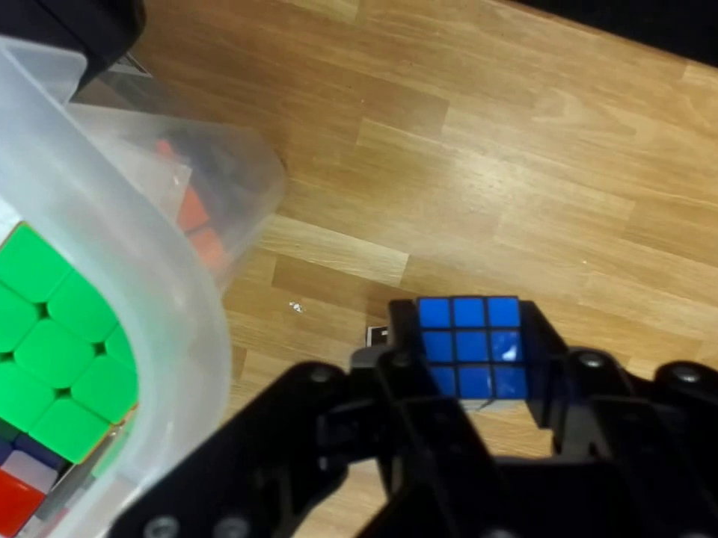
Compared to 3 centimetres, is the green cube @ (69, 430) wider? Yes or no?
no

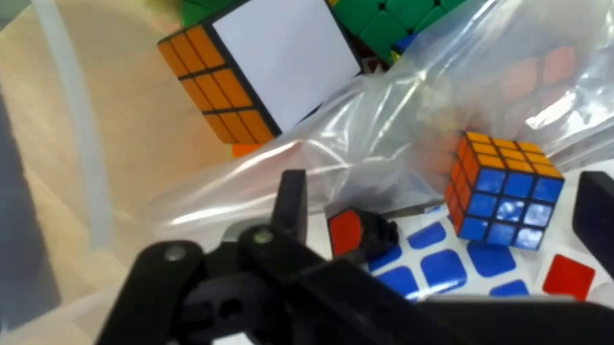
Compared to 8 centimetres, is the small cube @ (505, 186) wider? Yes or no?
no

